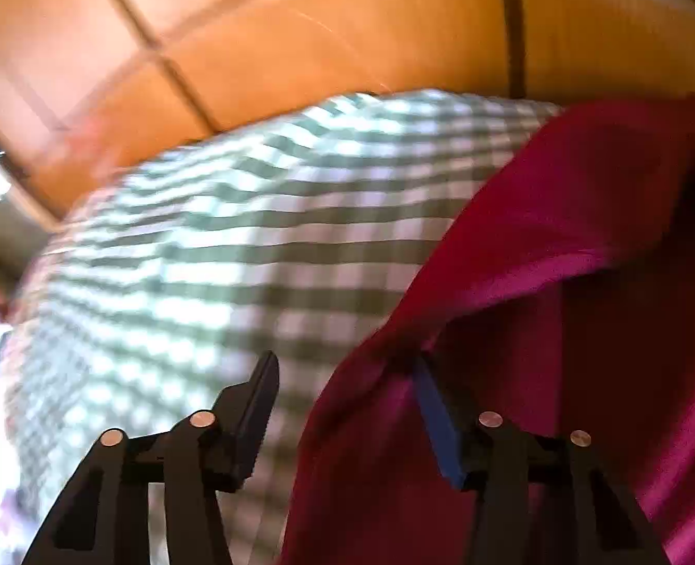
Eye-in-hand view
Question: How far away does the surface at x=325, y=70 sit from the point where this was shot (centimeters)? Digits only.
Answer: 29.9

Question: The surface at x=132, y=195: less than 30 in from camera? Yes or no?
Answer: yes

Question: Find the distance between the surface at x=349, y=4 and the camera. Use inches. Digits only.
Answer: 8.7

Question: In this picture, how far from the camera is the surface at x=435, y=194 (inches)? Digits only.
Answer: 7.8

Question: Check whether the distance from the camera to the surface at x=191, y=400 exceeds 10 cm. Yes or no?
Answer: yes

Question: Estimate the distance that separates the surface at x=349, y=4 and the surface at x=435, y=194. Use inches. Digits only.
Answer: 8.4

